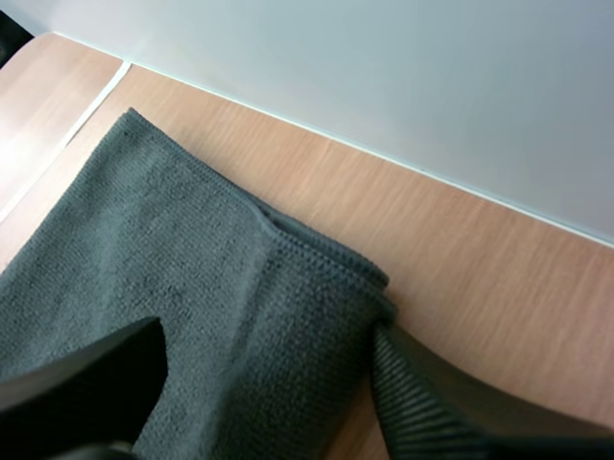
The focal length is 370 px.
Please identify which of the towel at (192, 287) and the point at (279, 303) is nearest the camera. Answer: the point at (279, 303)
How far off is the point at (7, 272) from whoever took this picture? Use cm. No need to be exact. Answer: 19 centimetres
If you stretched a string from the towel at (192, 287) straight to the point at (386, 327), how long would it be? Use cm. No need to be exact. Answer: 8 centimetres
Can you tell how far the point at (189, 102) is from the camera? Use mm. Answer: 223 millimetres
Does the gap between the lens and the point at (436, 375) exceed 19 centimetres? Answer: no
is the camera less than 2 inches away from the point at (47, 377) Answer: no
